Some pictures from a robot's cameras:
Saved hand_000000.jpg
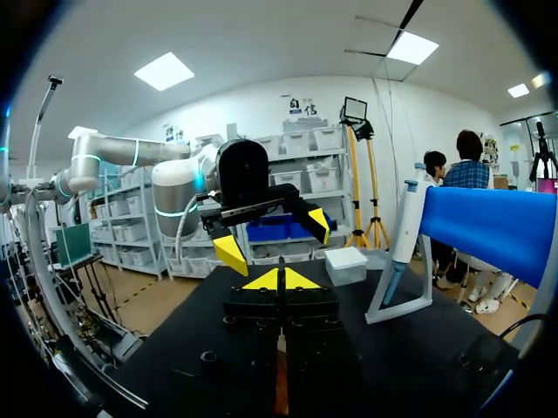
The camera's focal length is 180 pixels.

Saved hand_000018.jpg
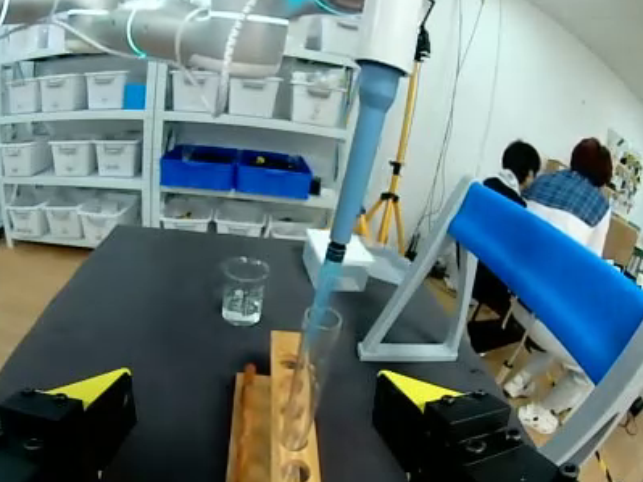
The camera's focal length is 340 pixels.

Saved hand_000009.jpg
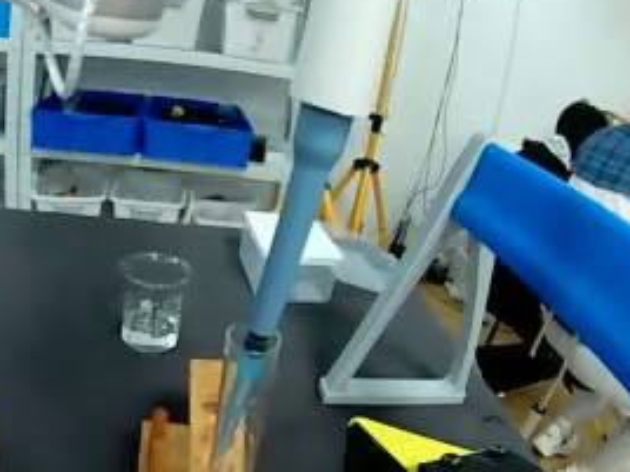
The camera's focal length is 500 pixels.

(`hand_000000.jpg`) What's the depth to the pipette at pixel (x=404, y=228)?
~0.21 metres
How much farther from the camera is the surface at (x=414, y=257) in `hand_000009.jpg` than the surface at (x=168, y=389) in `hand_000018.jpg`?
0.09 metres
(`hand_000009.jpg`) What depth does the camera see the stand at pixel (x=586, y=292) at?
~0.26 metres
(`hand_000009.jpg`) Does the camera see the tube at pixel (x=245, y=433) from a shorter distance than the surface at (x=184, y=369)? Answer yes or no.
Yes
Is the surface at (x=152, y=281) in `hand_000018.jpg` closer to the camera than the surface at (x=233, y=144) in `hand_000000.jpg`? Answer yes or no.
No
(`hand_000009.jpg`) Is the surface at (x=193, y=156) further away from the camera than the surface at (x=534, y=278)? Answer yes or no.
Yes
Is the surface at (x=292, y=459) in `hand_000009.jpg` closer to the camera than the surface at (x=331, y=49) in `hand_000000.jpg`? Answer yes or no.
Yes
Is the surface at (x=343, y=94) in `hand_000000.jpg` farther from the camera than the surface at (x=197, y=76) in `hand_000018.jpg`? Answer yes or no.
Yes
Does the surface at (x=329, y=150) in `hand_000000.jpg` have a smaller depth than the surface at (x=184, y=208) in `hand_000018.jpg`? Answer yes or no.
Yes
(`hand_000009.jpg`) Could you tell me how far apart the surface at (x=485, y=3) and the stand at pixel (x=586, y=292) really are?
~2.72 metres
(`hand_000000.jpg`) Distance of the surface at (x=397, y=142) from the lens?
~2.17 metres
